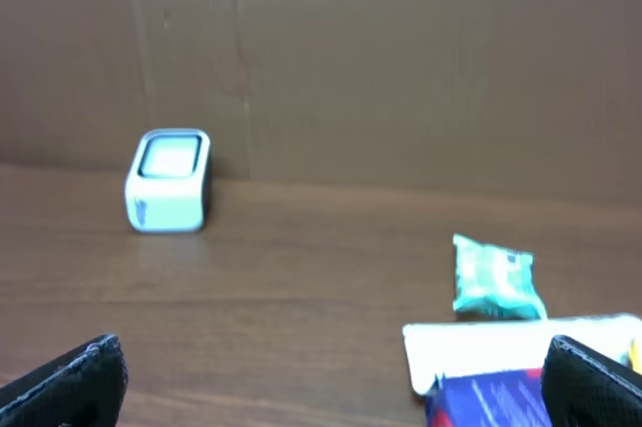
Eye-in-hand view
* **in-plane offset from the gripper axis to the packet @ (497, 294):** 0.15 m to the right, then 0.17 m down
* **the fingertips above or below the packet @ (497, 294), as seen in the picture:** below
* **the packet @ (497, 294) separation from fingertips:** 0.34 m
